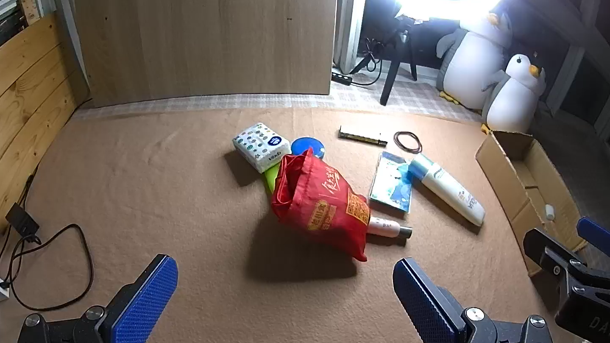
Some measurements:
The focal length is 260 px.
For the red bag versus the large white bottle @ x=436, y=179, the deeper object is the large white bottle.
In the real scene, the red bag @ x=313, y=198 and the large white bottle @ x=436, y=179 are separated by 201 millimeters, point to point.
